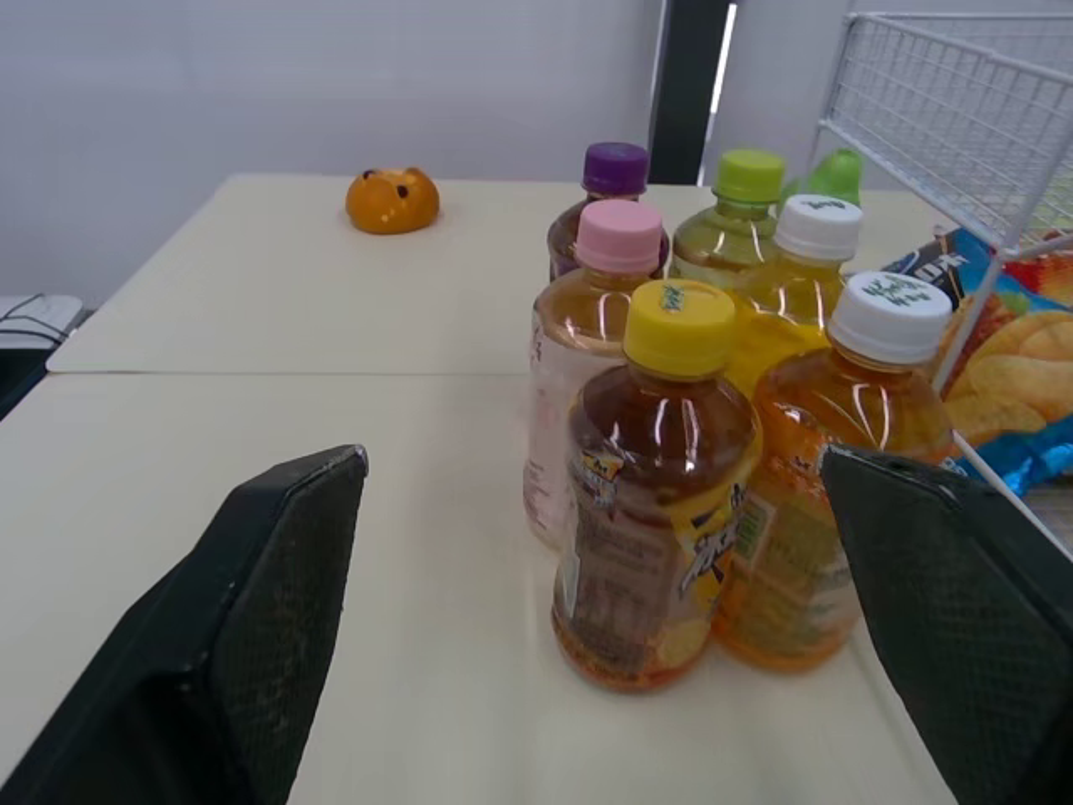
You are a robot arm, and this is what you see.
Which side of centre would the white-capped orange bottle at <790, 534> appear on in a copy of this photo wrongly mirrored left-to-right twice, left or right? right
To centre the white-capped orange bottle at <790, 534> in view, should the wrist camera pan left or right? right
